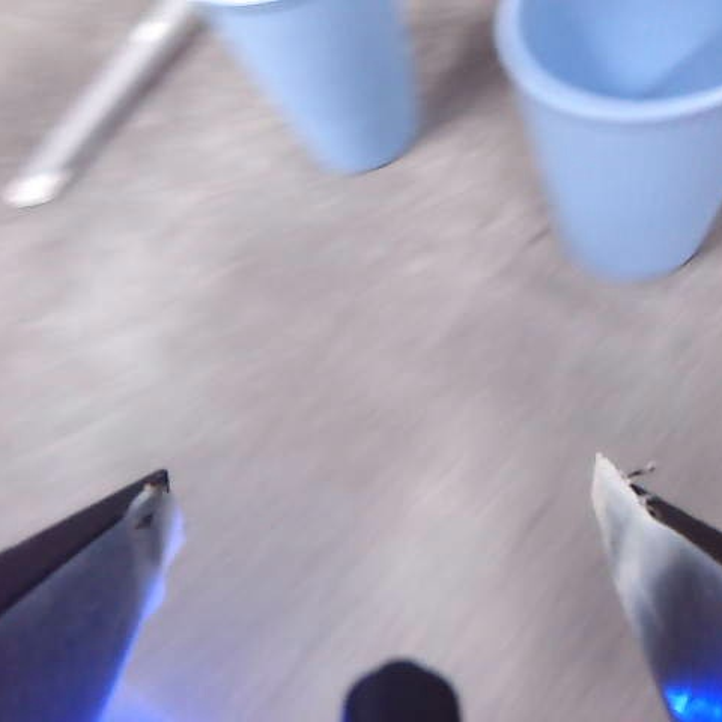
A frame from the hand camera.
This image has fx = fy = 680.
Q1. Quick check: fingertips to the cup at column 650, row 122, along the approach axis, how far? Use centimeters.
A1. 7.7 centimeters or so.

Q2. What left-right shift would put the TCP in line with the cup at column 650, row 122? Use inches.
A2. It's 2.7 inches right.

